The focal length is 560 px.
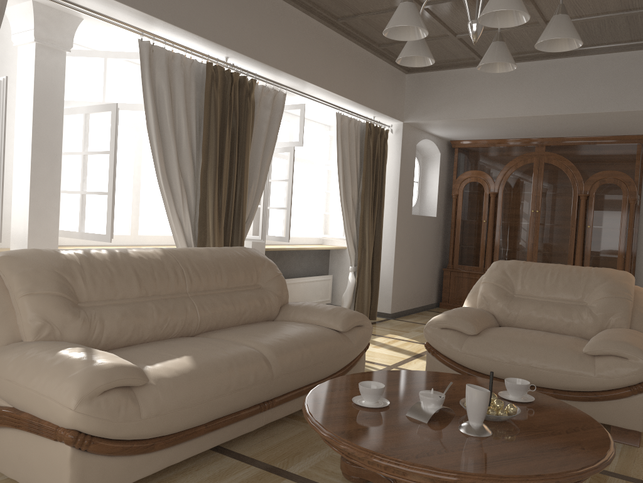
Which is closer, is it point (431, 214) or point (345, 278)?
point (345, 278)

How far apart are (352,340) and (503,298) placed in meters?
1.21

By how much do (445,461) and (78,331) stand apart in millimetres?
1610

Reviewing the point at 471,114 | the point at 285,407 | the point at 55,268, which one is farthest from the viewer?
the point at 471,114

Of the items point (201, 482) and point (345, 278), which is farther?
point (345, 278)

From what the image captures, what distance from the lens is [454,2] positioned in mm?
4383

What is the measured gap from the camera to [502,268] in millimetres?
4046

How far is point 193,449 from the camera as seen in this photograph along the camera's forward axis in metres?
2.35

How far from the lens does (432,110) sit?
6283 mm

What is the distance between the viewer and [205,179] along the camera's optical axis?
13.3 feet

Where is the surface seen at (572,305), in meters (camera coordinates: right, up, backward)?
(1.66, -0.42, -3.67)

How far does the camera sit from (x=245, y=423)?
8.60 ft

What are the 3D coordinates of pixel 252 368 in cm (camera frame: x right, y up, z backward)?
(-32, -59, -259)

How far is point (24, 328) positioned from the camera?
7.49 ft

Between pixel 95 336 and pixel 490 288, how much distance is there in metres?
2.66

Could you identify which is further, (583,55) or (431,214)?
(431,214)

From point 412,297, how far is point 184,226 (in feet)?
12.4

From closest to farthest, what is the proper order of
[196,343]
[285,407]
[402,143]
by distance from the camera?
[196,343]
[285,407]
[402,143]

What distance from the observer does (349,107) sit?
5840 mm

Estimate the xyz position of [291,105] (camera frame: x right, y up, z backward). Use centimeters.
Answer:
(-30, 133, -546)

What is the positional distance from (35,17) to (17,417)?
96.8 inches

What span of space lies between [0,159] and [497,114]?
184 inches

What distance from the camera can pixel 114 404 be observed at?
1954 millimetres
